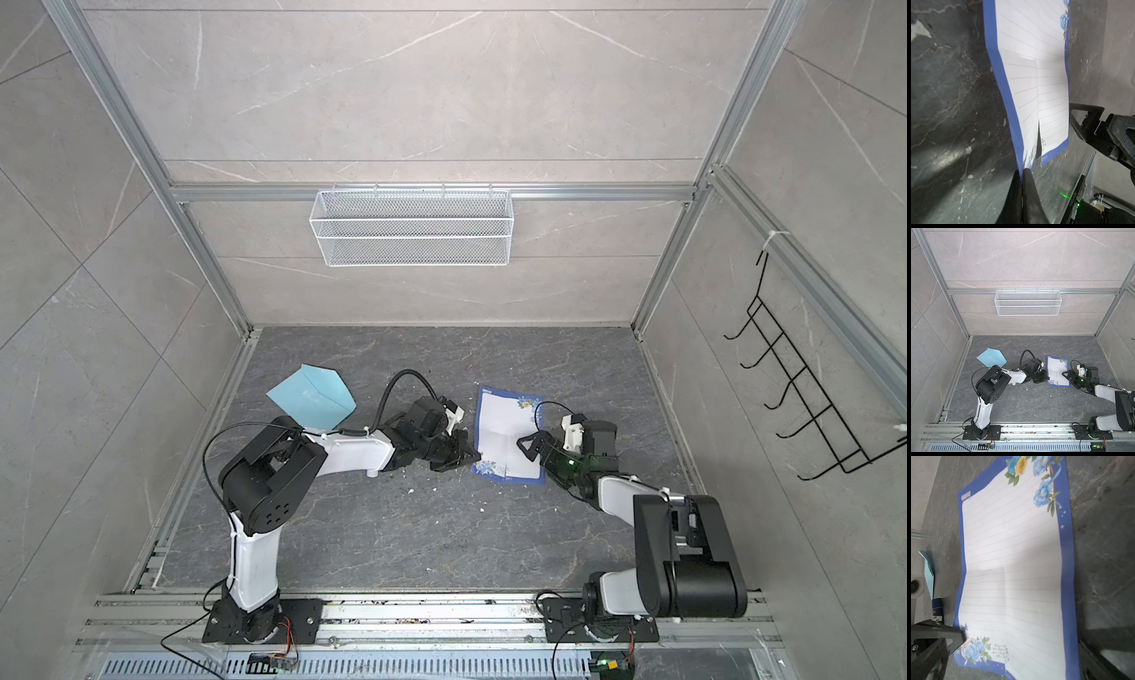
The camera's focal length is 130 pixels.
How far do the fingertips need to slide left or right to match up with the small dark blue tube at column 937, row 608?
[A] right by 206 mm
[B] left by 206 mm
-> [B]
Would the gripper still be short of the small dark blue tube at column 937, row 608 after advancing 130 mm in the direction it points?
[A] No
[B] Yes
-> [B]
